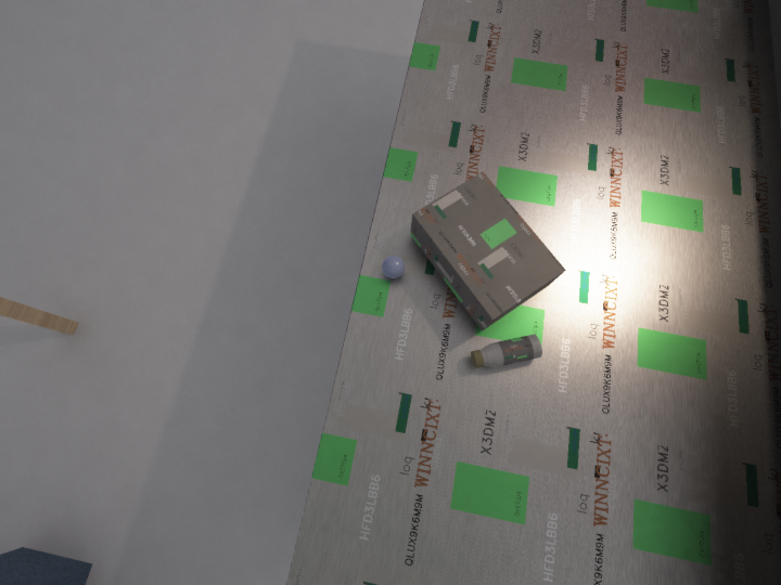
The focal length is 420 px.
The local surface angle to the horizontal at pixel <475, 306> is 89°.
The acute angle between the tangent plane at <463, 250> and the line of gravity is 90°.
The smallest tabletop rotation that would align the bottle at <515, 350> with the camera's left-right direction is 12°.
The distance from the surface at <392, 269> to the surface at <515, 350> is 26 cm.
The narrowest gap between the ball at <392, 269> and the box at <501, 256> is 5 cm.
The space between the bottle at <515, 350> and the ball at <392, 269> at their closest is 19 cm.
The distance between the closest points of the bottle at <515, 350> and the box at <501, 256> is 3 cm.
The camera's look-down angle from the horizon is 73°.
